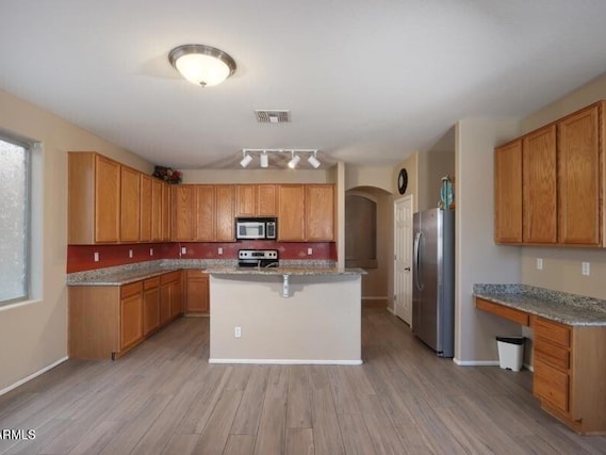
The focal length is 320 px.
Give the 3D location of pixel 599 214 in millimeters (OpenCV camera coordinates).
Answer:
(2200, -95, 2397)

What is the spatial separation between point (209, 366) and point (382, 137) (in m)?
3.47

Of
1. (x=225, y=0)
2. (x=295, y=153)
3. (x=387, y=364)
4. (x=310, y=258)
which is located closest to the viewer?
(x=225, y=0)

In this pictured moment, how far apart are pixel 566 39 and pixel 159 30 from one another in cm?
263

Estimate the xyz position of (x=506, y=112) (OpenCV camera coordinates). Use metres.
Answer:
(2.15, -1.21, 3.39)

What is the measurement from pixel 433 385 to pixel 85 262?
164 inches

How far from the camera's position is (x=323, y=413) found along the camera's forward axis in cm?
259

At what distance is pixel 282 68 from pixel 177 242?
4.50 metres

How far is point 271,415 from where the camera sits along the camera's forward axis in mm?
2572

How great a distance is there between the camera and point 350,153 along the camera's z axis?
5.00m

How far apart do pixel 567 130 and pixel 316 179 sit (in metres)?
3.93

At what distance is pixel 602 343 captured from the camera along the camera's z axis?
92.7 inches

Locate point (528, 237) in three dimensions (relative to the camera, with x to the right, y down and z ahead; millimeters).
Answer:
(2169, 92, 3094)

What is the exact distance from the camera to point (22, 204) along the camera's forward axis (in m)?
3.22

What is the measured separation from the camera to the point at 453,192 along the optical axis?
3880 millimetres

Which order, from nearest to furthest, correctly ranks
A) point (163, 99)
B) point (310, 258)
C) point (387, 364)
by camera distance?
point (163, 99) → point (387, 364) → point (310, 258)

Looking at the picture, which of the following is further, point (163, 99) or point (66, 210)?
point (66, 210)

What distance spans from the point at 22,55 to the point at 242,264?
165 inches

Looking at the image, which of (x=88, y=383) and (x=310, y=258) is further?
(x=310, y=258)

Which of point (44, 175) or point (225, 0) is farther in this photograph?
point (44, 175)

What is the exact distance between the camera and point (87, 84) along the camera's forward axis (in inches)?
107

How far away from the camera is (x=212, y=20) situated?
1916 mm

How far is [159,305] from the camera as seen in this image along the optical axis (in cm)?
477
